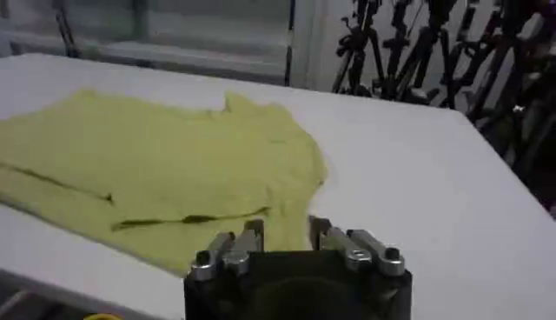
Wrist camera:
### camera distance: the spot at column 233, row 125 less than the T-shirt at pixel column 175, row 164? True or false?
False.

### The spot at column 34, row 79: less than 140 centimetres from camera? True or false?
True.

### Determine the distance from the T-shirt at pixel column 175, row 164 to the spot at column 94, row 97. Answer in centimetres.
Approx. 31.5 centimetres.

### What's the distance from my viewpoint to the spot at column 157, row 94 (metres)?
Approx. 0.616 metres.

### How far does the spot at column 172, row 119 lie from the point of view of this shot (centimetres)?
Approx. 50.2 centimetres.

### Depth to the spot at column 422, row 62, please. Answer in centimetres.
Approx. 116.5 centimetres.

